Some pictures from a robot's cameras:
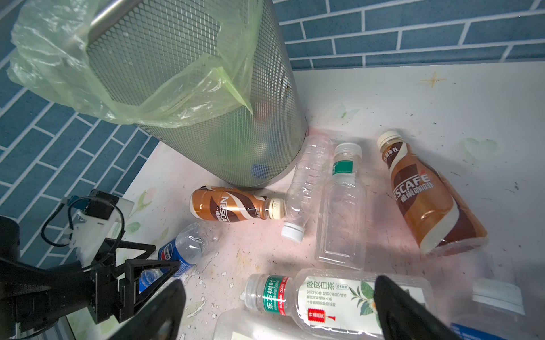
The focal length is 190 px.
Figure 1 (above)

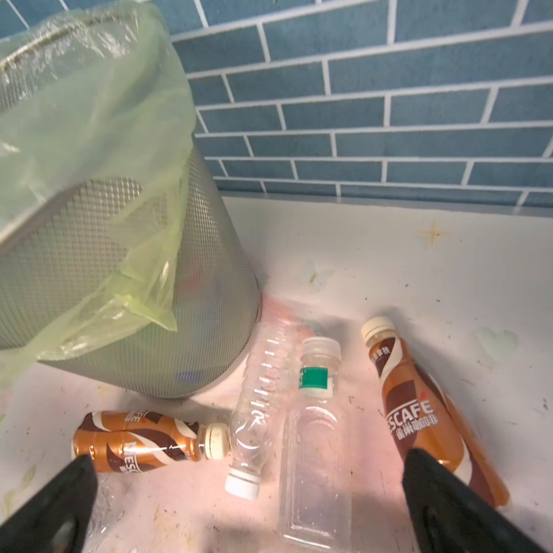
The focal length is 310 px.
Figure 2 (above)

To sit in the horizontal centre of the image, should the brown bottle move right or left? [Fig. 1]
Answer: Left
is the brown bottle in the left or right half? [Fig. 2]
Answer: Right
